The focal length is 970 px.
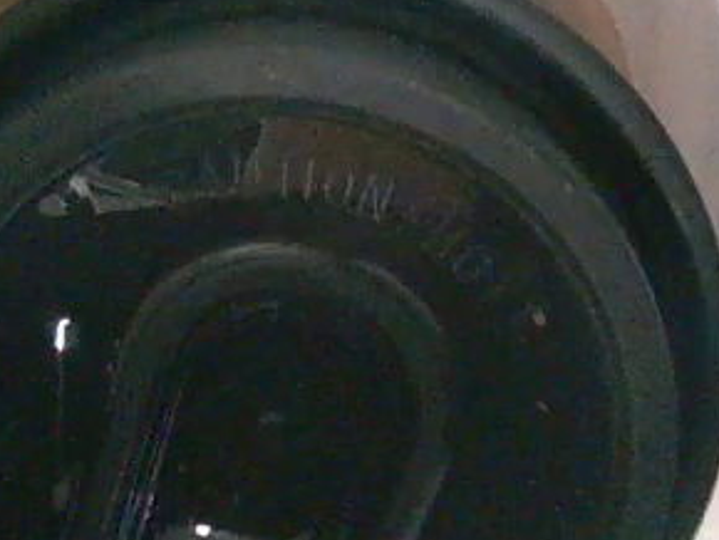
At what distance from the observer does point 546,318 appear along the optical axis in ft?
0.303

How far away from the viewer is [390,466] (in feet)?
0.315

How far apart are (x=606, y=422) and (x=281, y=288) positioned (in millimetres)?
34

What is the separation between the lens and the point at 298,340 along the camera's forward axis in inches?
3.63

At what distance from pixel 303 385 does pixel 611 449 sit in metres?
0.030

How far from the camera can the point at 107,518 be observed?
0.094 m

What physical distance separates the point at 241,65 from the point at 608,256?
0.123 feet

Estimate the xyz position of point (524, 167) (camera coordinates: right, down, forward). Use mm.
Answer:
(15, -9, 86)

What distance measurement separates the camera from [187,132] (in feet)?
0.283

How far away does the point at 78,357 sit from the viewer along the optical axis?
9.3 centimetres

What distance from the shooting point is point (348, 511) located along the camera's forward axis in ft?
0.319

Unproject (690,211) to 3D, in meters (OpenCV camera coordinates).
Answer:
(0.033, -0.006, 0.099)

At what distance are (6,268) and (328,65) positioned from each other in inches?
1.40

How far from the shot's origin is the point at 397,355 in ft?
0.301

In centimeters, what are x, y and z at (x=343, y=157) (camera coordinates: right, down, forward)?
(-0.1, -1.0, 8.7)

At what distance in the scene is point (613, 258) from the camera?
0.090 meters

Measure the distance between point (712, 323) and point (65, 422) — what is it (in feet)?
0.216
